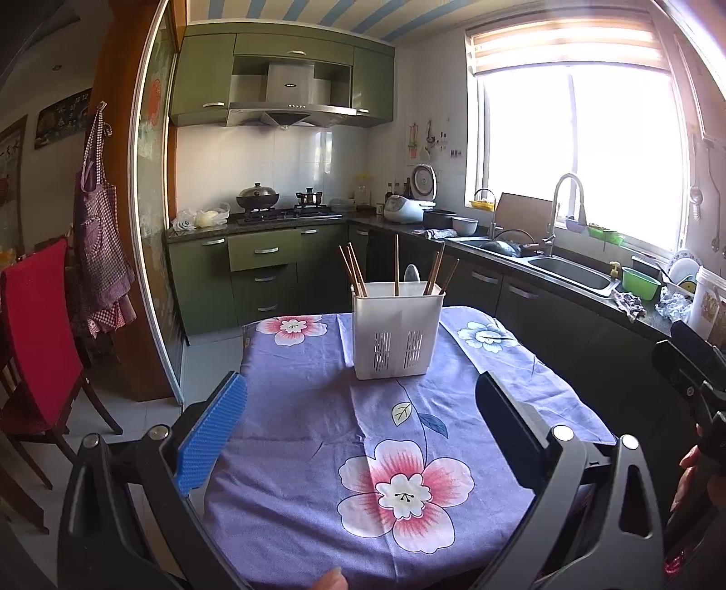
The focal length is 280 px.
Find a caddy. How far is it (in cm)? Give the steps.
Position in the image: (398, 334)
Opposite edges: (353, 310), (443, 301)
Apparent size = √((443 − 353)² + (310 − 301)²) = 90 px
Actual size ≈ 14.2 cm
Depth = focal length × actual size / apparent size = 280 × 14.2 / 90 = 44.2 cm
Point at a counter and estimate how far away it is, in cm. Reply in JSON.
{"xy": [348, 218], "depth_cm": 197.5}
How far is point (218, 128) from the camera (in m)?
1.733
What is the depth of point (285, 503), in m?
0.248
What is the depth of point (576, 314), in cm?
70.2
